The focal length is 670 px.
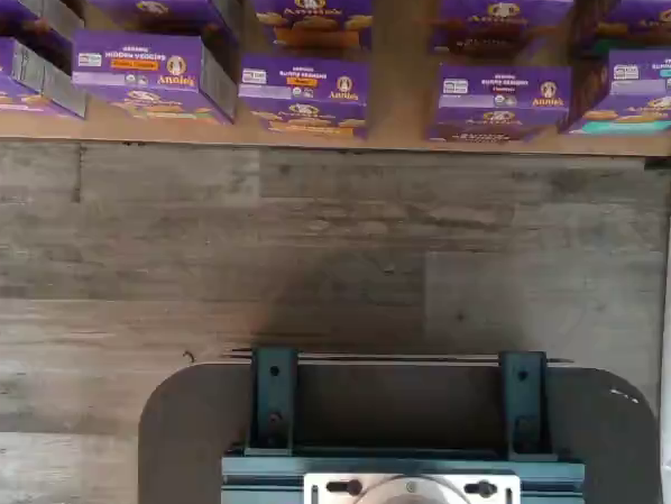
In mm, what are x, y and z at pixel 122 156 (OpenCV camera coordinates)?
(-313, -140, 1011)

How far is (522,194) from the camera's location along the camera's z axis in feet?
3.211

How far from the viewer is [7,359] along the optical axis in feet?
3.341

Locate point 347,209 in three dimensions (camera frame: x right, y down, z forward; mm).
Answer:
(17, -63, 992)

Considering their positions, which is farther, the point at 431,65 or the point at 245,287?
the point at 245,287

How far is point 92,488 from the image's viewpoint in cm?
100.5

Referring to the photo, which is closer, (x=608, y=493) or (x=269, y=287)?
(x=608, y=493)

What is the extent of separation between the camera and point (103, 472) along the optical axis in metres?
1.005

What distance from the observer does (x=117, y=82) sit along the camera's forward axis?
73.7 cm

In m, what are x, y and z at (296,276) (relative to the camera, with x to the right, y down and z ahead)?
(-0.057, 0.036, 0.995)

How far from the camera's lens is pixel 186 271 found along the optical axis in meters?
1.004

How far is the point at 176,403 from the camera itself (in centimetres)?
66.6

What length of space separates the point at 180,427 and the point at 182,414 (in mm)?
12

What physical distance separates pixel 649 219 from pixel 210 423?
2.241 feet

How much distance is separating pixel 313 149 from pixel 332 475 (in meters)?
0.525

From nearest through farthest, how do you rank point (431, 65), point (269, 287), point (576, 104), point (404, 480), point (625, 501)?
point (404, 480) → point (625, 501) → point (576, 104) → point (431, 65) → point (269, 287)

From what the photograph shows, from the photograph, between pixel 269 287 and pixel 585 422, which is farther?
pixel 269 287

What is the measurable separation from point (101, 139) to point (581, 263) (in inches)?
27.53

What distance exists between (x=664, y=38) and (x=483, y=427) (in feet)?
1.713

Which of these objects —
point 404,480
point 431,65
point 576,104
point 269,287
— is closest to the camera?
point 404,480

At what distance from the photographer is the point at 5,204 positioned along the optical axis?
1023mm

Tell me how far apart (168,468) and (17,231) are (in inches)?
20.84

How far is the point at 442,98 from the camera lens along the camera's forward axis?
2.349ft
